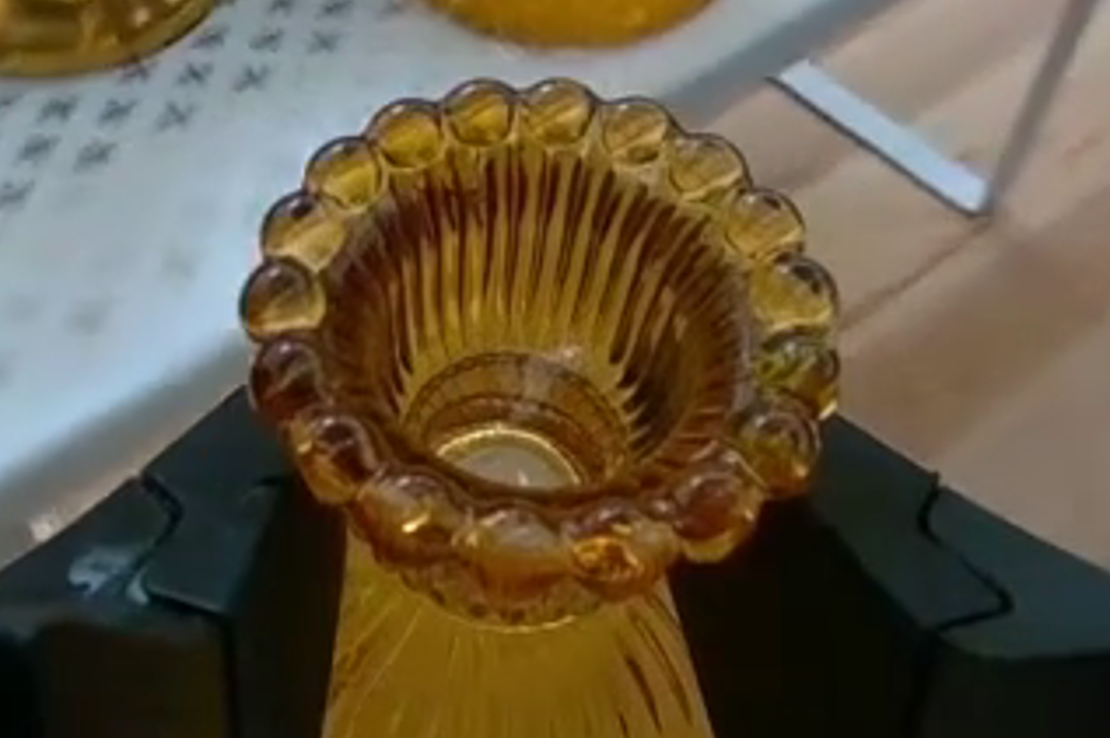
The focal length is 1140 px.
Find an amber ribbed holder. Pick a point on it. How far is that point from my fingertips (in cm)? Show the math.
Where the fingertips would meet: pixel (502, 412), depth ≈ 11.0 cm
Amber ribbed holder: pixel (540, 306), depth ≈ 9.5 cm
Forward = object depth - fingertip depth = 9.5 - 11.0 = -1.5 cm
Right of the fingertips ≈ 0.2 cm
Down from the fingertips ≈ -1.1 cm
Straight-line distance = √(forward² + right² + down²) = √((-1.5)² + 0.2² + (-1.1)²) = 1.9 cm
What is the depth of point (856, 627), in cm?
6.6
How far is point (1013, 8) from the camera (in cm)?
44.9
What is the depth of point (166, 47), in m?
0.22
